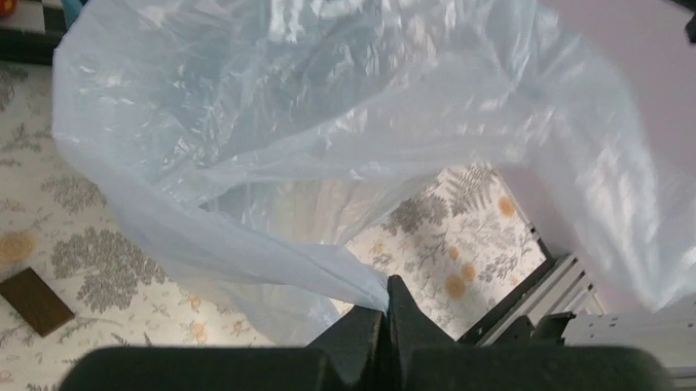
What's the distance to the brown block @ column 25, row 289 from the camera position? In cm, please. 39.5 cm
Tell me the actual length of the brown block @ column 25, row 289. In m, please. 0.060 m
